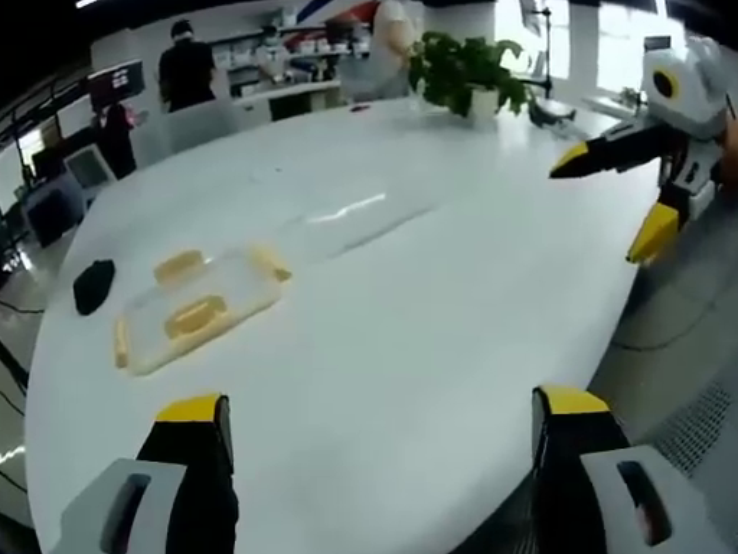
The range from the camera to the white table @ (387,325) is 24.9 cm.
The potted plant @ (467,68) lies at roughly 64.0 cm from the camera.
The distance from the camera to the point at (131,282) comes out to 32.4 cm.
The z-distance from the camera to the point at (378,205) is 41.4 cm.
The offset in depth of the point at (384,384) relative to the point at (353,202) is -22.0 cm.
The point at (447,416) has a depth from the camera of 18.1 cm.
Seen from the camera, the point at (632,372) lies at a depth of 17.0 cm.
